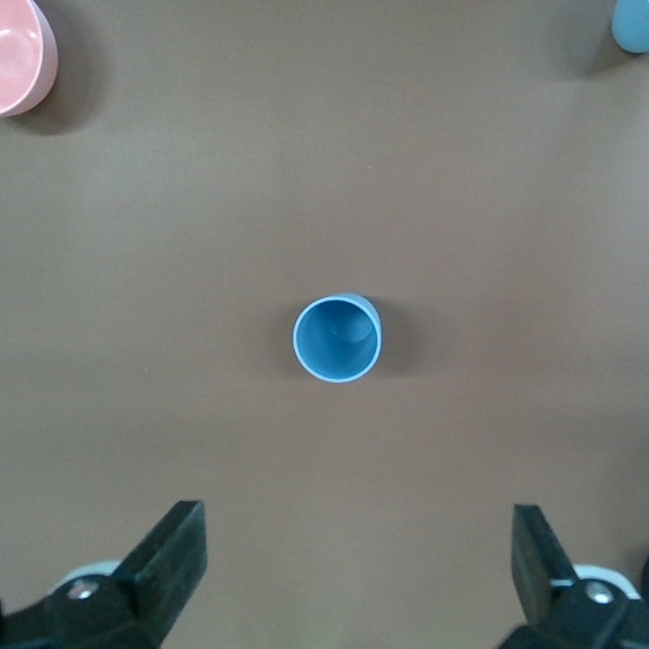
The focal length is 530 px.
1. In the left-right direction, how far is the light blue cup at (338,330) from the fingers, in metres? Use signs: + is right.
-0.050
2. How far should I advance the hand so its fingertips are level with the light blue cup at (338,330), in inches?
16.3
